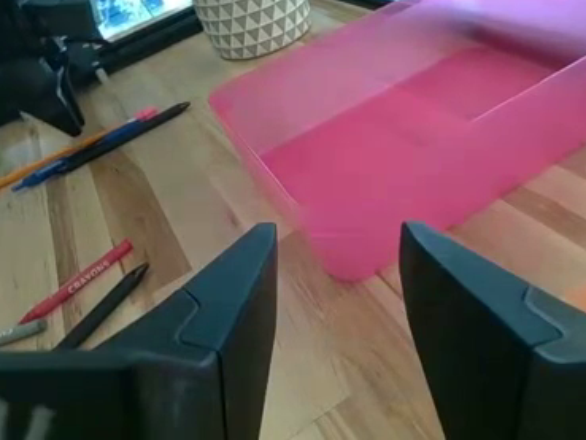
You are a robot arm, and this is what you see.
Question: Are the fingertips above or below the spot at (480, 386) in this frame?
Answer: above

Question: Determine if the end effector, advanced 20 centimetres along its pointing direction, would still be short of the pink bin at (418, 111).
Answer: yes

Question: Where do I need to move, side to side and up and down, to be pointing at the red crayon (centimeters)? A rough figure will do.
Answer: left by 14 centimetres, down by 14 centimetres

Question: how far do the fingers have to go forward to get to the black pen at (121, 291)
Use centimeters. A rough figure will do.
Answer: 19 centimetres

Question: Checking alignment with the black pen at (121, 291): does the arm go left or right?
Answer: left

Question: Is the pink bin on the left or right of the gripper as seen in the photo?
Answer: right

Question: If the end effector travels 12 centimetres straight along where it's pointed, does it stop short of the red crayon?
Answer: yes

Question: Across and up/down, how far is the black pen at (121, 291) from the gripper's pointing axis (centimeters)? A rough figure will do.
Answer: left by 13 centimetres, down by 15 centimetres

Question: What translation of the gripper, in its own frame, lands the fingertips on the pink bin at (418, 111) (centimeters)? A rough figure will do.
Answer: right by 9 centimetres, down by 6 centimetres, forward by 31 centimetres

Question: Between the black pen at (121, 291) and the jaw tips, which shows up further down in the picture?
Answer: the black pen at (121, 291)

